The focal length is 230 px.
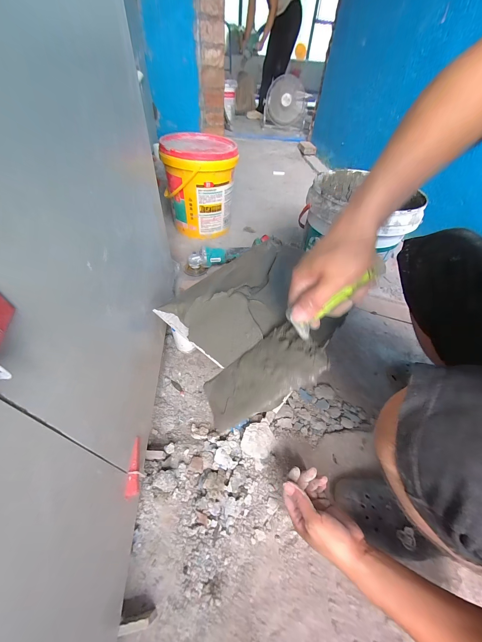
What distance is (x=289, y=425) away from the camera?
55.3cm

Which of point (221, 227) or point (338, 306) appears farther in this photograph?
point (221, 227)

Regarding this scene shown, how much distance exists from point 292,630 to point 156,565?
0.737 feet

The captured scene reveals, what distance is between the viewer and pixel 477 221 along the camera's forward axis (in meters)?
0.84

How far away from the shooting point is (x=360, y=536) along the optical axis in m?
0.33

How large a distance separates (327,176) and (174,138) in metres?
0.65

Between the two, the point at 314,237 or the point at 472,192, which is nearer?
the point at 314,237

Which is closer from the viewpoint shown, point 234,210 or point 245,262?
point 245,262

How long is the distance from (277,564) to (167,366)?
0.46m

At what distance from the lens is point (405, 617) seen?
0.874ft

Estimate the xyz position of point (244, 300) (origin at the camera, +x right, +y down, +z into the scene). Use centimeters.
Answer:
(0.5, -3.5, 39.8)

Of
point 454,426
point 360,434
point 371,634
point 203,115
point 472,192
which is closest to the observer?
point 454,426

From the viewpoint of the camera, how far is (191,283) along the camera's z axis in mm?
816

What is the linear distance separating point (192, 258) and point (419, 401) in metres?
0.84

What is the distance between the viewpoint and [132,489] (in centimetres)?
35.7

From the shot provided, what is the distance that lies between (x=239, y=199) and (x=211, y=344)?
1.31 metres

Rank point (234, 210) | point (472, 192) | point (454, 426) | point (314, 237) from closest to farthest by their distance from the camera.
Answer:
point (454, 426), point (314, 237), point (472, 192), point (234, 210)

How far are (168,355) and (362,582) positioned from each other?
1.861ft

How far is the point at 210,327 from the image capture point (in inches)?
15.77

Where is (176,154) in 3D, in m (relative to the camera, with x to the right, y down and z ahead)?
(-0.230, -0.593, 0.826)

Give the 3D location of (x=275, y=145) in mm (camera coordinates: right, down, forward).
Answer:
(335, -1678, 2225)

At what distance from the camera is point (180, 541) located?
39.5cm

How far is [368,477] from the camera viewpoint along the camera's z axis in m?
0.47
